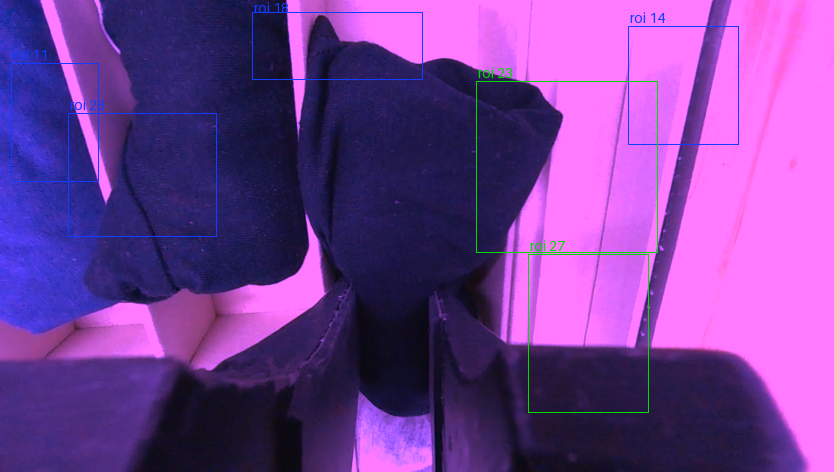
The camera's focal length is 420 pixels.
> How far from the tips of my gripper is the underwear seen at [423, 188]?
0.052 metres
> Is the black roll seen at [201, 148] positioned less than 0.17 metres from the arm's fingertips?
yes
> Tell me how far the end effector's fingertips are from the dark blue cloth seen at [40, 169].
0.113 metres
